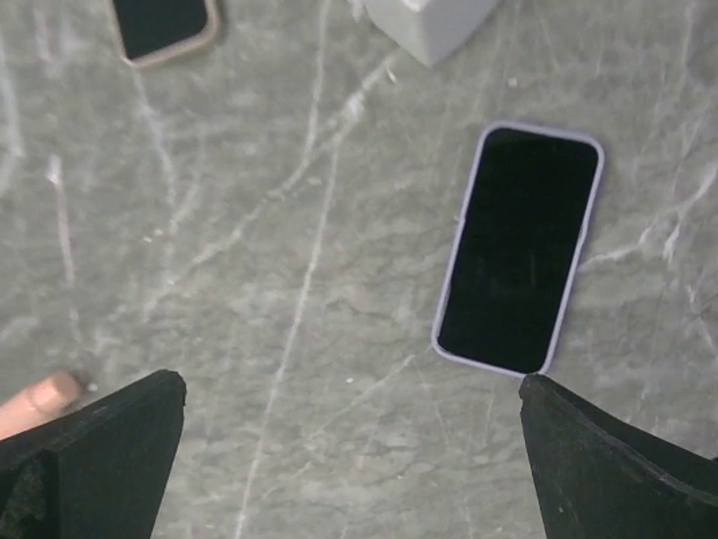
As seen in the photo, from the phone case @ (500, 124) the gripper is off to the left.
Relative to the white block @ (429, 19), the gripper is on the left.
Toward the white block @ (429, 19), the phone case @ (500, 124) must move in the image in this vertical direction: up.
